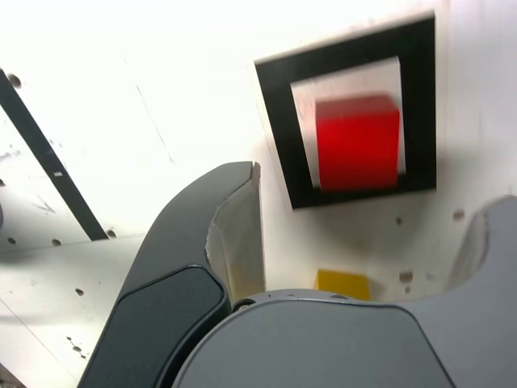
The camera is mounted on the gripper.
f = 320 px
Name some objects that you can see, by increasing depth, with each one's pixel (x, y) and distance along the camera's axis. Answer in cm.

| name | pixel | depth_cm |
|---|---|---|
| red cube | [357, 138] | 15.6 |
| yellow block | [355, 286] | 25.3 |

